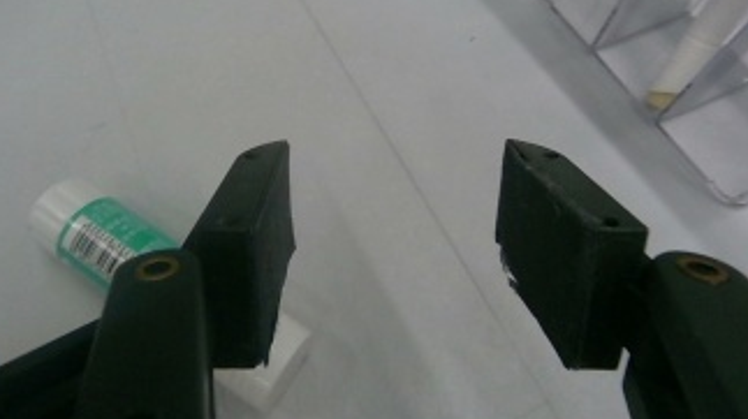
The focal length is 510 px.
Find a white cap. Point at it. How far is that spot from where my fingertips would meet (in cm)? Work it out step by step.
Where the fingertips would meet: pixel (390, 181), depth ≈ 11.2 cm
White cap: pixel (75, 193), depth ≈ 16.2 cm
Ahead = object depth - fingertip depth = 16.2 - 11.2 = 5.0 cm
Right of the fingertips ≈ -9.8 cm
Down from the fingertips ≈ 0.7 cm
Distance = √(ahead² + right² + down²) = √(5.0² + (-9.8)² + 0.7²) = 11.0 cm
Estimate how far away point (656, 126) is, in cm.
20.3
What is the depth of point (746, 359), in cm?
5.2
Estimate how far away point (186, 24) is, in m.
0.231
